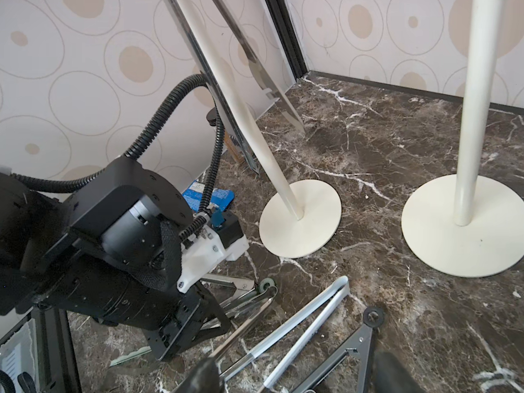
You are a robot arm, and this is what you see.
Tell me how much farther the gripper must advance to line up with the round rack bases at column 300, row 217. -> 324 millimeters.
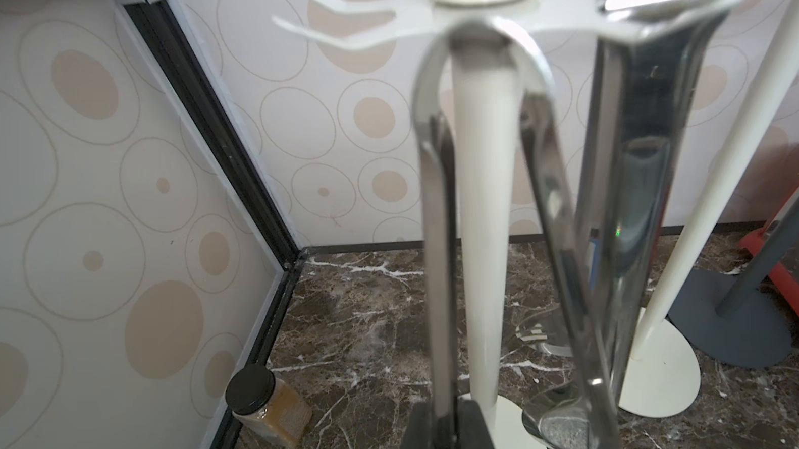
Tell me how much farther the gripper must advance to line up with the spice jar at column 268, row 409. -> 161 millimeters.
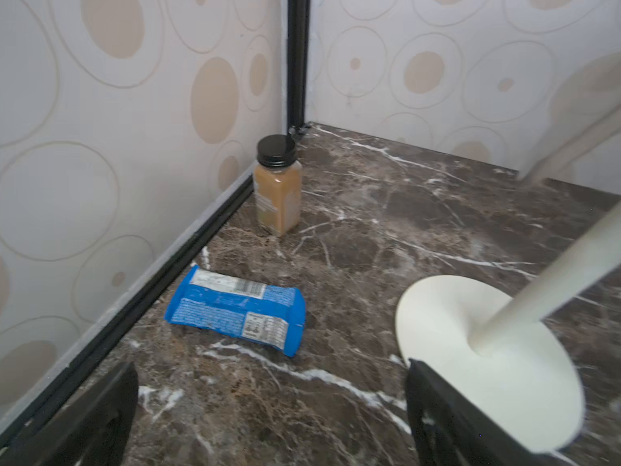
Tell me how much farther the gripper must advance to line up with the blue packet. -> 132 millimeters.
